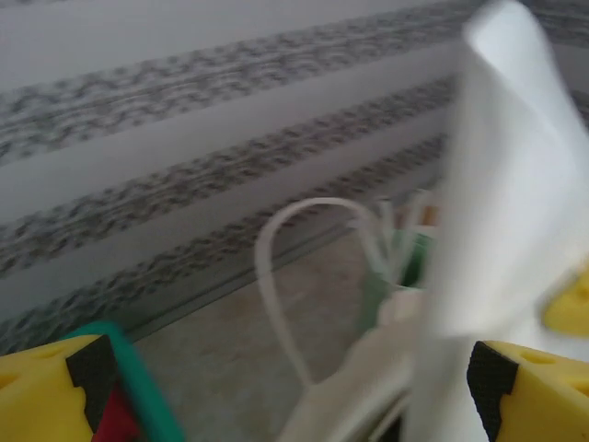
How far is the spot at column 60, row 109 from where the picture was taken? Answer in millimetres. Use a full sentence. The spot at column 60, row 109 sits 380mm from the camera.
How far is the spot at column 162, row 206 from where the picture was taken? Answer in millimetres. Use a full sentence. The spot at column 162, row 206 sits 510mm from the camera.
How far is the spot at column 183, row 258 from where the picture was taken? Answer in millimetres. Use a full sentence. The spot at column 183, row 258 sits 579mm from the camera.
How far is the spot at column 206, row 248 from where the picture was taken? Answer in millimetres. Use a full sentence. The spot at column 206, row 248 sits 595mm from the camera.
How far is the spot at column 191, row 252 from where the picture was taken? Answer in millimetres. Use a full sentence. The spot at column 191, row 252 sits 583mm from the camera.
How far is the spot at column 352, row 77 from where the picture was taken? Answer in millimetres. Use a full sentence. The spot at column 352, row 77 sits 582mm from the camera.
